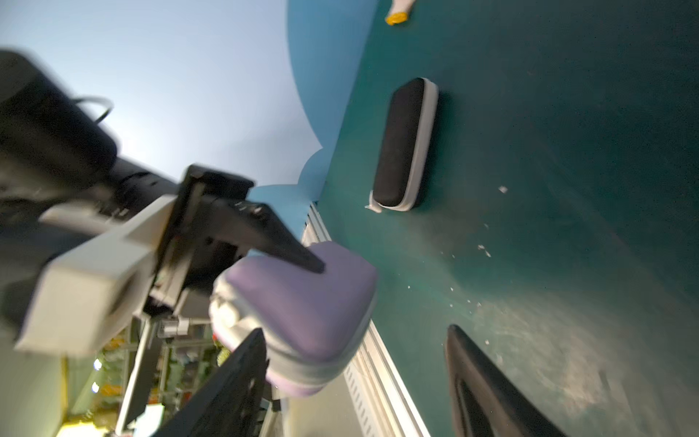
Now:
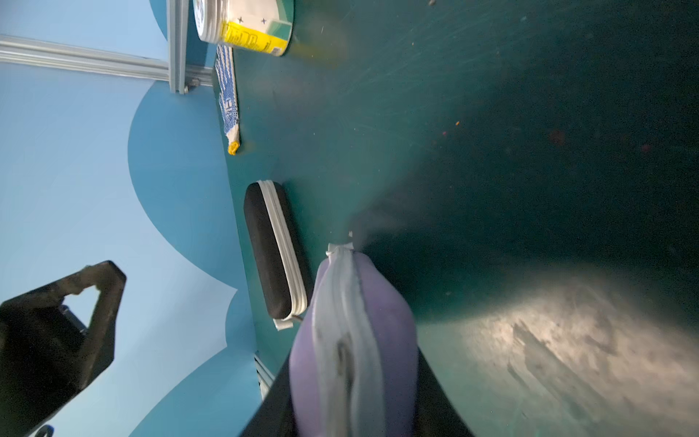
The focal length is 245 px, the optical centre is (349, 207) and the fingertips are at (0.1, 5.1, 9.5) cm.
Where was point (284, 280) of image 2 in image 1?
[406, 181]
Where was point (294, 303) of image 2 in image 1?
[403, 202]
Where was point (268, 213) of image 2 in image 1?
[420, 116]
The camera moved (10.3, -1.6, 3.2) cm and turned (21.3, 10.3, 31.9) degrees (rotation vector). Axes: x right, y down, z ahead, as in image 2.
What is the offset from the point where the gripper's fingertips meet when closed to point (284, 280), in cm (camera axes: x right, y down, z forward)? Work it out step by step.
In image 1: (406, 181)
Lens distortion: small
Corrected for the turn = (406, 181) rotated by (-21.3, -10.3, -31.9) degrees = (366, 254)
Parallax in x = 366 - 284 = 82 px
Pixels from centre = 366 - 349 = 17 px
Depth = (focal length * move right - pixels from centre * move ahead) / parallax = (245 * 10.3 - 17 * 3.2) / 82 = (2523.5 - 54.4) / 82 = 2469.1 / 82 = 30.1 cm
Right of the camera ~ -7.9 cm
Down from the camera ~ 8.4 cm
Offset = (right, down, depth) - fingertips = (-7.9, 8.4, 30.1) - (0.1, 5.1, 9.5) = (-8.0, 3.3, 20.6) cm
Between the fingers? no
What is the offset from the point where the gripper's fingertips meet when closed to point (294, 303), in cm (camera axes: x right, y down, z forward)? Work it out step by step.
In image 1: (403, 202)
Lens distortion: small
Corrected for the turn = (403, 202) rotated by (-21.3, -10.3, -31.9) degrees = (376, 274)
Parallax in x = 376 - 294 = 82 px
Pixels from centre = 376 - 349 = 27 px
Depth = (focal length * move right - pixels from centre * move ahead) / parallax = (245 * 10.3 - 27 * 3.2) / 82 = (2523.5 - 86.4) / 82 = 2437.1 / 82 = 29.7 cm
Right of the camera ~ -6.6 cm
Down from the camera ~ 10.8 cm
Offset = (right, down, depth) - fingertips = (-6.6, 10.8, 29.7) - (0.1, 5.1, 9.5) = (-6.7, 5.7, 20.2) cm
Between the fingers? no
